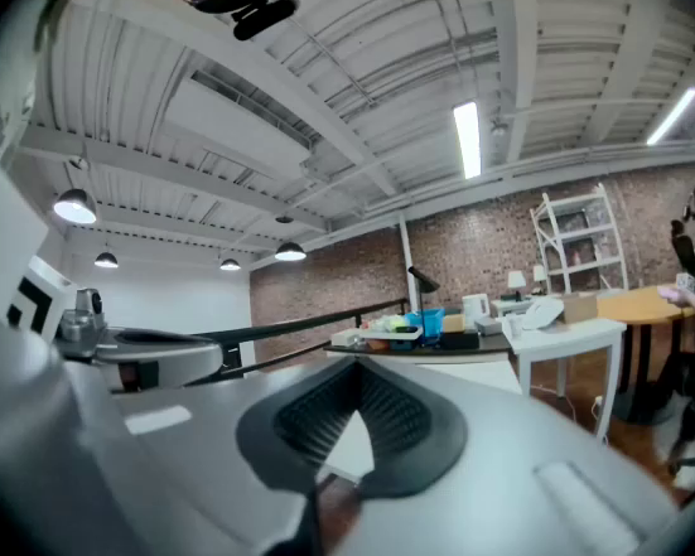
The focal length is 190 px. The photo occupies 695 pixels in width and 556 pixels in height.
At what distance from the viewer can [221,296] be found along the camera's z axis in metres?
5.42

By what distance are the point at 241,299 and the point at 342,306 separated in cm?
398.3

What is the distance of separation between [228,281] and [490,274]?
677.8 cm

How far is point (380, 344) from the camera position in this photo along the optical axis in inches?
45.29

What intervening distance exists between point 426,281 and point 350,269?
282.8cm

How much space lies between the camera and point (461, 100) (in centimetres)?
129.7

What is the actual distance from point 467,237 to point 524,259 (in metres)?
0.92

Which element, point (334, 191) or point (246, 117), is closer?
point (246, 117)

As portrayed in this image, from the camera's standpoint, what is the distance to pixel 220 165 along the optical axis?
204.3 centimetres

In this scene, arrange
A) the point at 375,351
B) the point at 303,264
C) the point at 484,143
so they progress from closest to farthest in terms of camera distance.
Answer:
the point at 375,351
the point at 484,143
the point at 303,264

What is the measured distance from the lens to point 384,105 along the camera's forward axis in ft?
4.82

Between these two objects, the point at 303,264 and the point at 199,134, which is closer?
the point at 199,134

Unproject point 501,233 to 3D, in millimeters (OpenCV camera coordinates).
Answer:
(2290, -632, 2290)

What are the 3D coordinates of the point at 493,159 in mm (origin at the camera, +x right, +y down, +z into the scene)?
(2223, -1787, 2111)

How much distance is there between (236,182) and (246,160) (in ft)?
3.04

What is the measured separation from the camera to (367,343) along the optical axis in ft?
4.29

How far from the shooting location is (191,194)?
2504 millimetres

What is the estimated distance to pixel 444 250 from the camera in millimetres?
2811

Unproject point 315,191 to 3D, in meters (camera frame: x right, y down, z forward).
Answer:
(-0.459, -1.234, 2.527)

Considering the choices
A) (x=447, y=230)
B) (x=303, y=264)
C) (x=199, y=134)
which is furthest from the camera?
(x=303, y=264)

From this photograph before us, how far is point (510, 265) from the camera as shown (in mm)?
2219

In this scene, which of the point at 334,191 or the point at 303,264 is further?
the point at 303,264

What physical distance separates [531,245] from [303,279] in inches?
182.56
